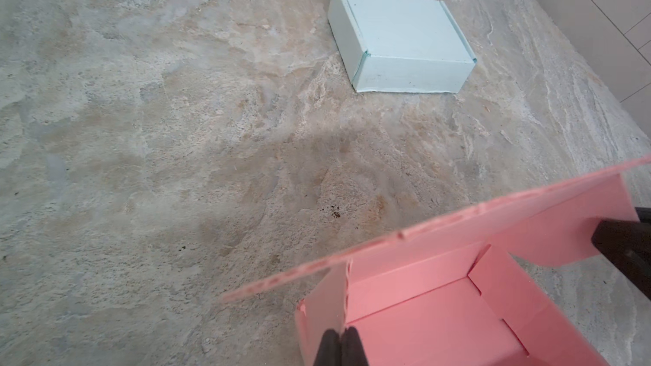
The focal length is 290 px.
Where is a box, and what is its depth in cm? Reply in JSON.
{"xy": [401, 41], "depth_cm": 31.4}
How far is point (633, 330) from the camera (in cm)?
29.2
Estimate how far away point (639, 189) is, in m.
0.41
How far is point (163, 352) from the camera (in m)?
0.17
